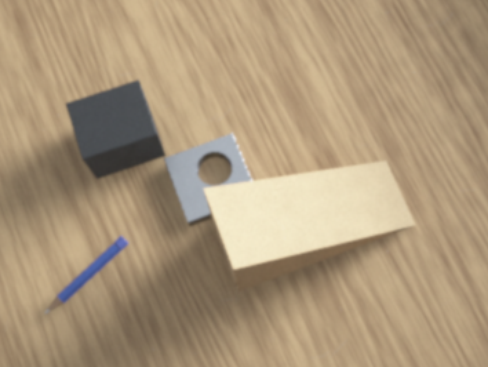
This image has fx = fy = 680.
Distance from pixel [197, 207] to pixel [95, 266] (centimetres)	10.2
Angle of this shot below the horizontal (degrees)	72
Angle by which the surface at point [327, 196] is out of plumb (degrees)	57
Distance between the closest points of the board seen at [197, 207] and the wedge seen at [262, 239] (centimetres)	0.5
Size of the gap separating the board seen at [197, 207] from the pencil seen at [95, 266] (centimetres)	5.5
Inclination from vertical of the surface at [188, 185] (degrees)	90
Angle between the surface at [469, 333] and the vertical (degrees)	90
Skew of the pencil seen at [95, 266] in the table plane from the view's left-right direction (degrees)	44
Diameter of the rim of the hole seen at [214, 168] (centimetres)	3.2
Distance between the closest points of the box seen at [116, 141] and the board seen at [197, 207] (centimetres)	0.7
